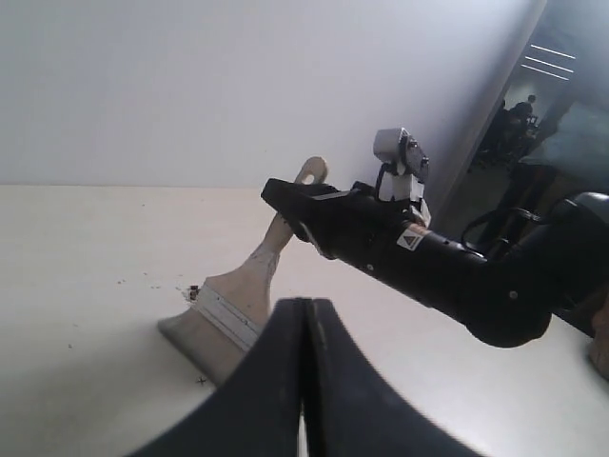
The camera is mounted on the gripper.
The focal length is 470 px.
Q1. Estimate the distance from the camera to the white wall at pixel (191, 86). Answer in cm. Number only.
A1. 71.9

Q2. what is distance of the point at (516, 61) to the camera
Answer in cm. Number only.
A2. 128.7

